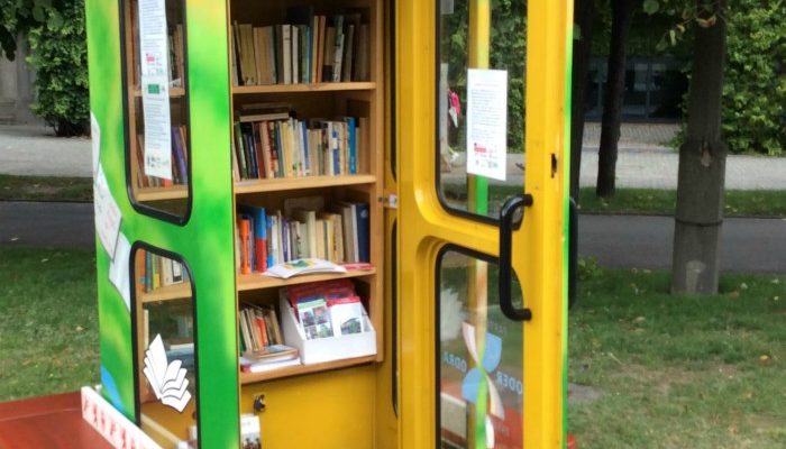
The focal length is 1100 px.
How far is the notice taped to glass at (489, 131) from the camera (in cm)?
308.0
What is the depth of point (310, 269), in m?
4.219
